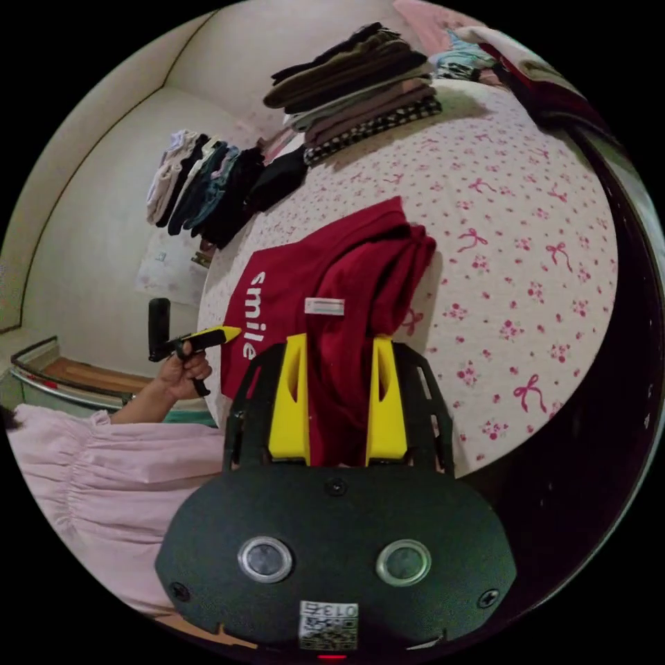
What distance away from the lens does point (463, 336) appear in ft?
0.545

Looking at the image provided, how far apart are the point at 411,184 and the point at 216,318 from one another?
0.701 meters

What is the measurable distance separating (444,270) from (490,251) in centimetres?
5.8

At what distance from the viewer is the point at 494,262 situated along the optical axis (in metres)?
0.152

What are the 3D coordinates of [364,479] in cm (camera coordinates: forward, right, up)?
(4.6, 0.9, -4.0)

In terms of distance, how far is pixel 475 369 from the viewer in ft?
0.502

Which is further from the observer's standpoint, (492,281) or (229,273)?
(229,273)

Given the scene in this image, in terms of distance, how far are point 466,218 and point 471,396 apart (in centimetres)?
20.3

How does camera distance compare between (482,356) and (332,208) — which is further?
(332,208)

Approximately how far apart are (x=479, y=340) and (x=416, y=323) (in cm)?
6.9

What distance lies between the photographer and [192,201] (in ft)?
1.727

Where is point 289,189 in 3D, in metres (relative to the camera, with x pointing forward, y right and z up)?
(0.482, -0.136, 0.455)

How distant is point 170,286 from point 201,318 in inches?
64.43

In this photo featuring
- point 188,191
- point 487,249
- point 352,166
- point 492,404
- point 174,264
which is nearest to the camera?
point 492,404

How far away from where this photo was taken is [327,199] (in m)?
0.358

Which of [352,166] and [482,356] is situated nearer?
[482,356]

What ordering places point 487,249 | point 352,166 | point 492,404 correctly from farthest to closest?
point 352,166 → point 487,249 → point 492,404

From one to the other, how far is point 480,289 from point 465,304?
0.076ft

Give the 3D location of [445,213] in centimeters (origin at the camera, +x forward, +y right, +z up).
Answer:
(19.4, 14.3, 16.1)

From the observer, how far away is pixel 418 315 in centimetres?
20.0

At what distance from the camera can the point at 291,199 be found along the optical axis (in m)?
0.474

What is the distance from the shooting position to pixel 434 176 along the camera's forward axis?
0.683 feet

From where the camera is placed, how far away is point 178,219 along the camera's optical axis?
576mm
